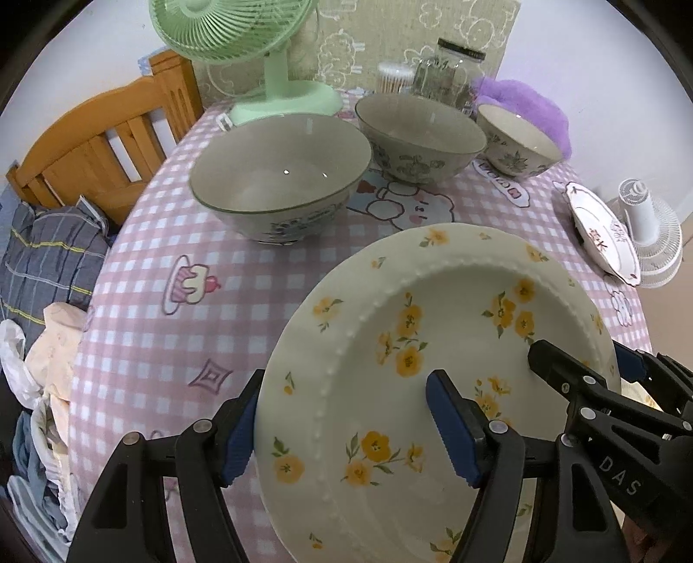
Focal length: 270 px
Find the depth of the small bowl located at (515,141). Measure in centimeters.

Roughly 20.8 centimeters.

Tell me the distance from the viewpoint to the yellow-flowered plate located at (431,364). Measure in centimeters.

Somewhere near 12.3 centimeters.

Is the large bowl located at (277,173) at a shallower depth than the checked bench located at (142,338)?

nope

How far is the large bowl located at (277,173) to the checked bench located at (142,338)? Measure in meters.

Roughly 0.176 meters in a straight line.

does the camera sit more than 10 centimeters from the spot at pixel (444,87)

yep

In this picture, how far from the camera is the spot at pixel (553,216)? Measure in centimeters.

It's roughly 26.0 centimeters from the lens.

